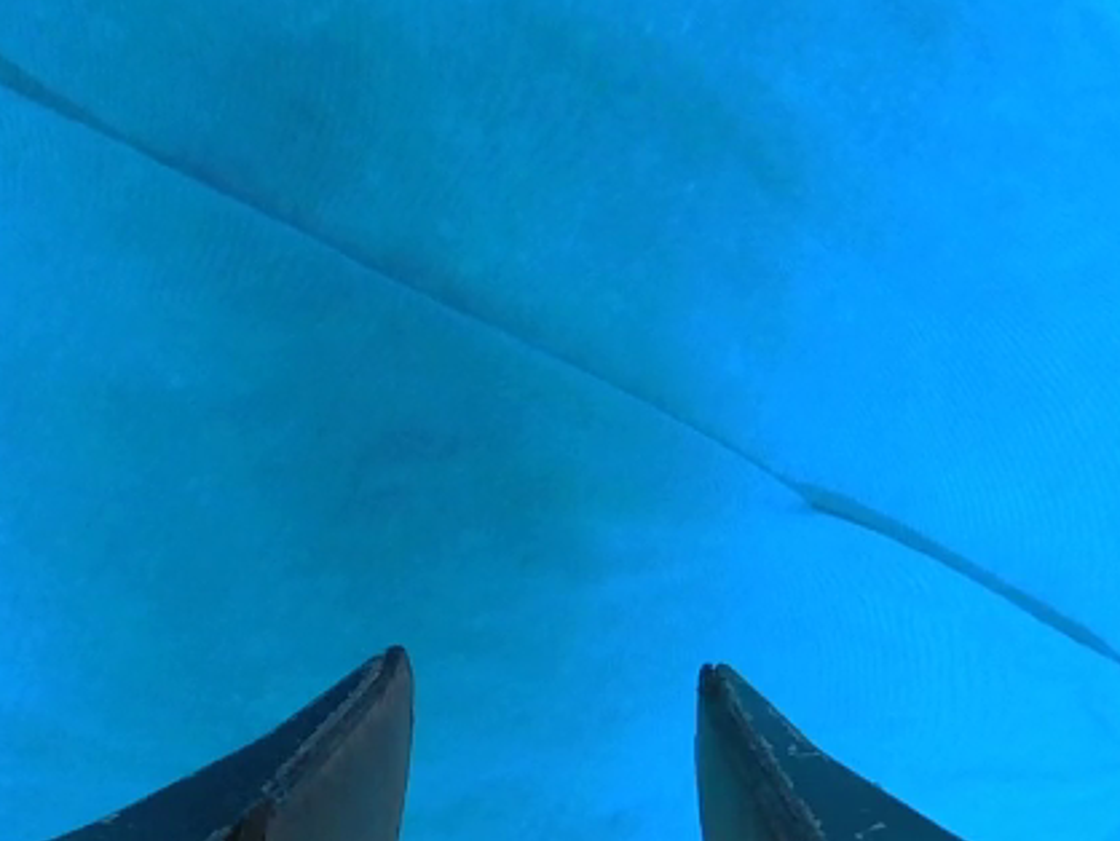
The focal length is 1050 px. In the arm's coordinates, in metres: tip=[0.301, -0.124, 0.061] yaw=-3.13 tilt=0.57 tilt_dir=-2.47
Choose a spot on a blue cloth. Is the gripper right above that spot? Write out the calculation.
Blue cloth: at (915, 317)
Spot straight below the gripper: (435, 525)
Error right in the image ≈ 0.101 m
Error up in the image ≈ 0.025 m
Image right, in the arm's axes = (cos(yaw), sin(yaw)) = (cos(-3.13), sin(-3.13)) = (-1.000, -0.012)
Image up, in the arm's axes = (-sin(yaw), cos(yaw)) = (0.012, -1.000)
Move = error right × image right + error up × image up = 0.101 × (-1.000, -0.012) + 0.025 × (0.012, -1.000) = (-0.101, -0.026) m
Target = tip + move = (0.301, -0.124) + (-0.101, -0.026) = (0.200, -0.150) m
Distance to move = √((-0.101)² + (-0.026)²) = 0.104 m
Lined up (within 0.02 m)? 0.104 ≥ 0.02, so no
